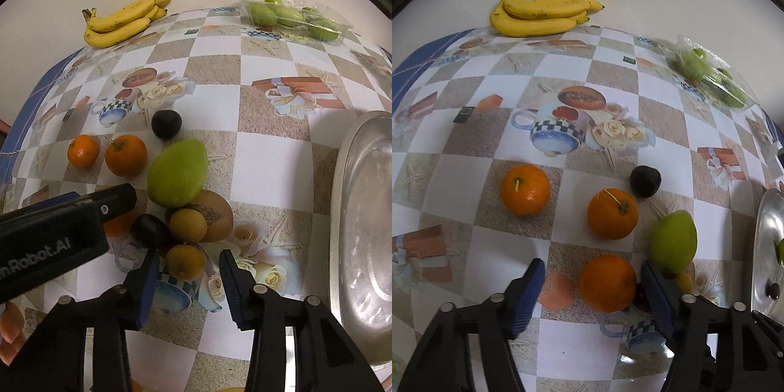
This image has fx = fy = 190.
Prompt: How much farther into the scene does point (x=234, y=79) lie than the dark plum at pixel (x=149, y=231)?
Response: 4.6 cm

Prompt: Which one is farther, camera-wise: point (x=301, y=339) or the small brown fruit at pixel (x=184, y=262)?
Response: The small brown fruit at pixel (x=184, y=262)

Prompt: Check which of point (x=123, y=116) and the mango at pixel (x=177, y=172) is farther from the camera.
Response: Point (x=123, y=116)

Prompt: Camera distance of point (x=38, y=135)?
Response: 24.4 cm

